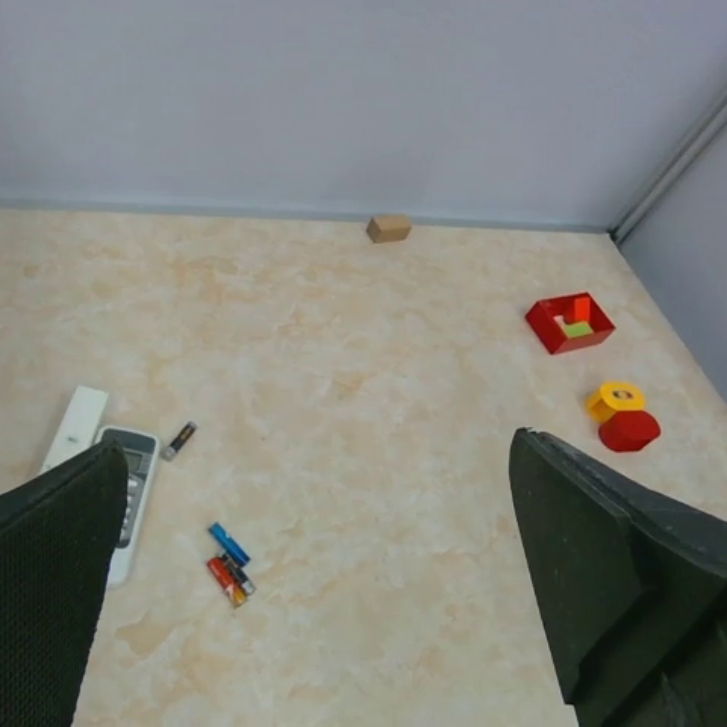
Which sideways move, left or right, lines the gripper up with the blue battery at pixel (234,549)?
left
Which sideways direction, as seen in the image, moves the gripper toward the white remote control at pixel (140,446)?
left
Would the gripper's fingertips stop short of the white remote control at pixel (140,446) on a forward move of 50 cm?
nope
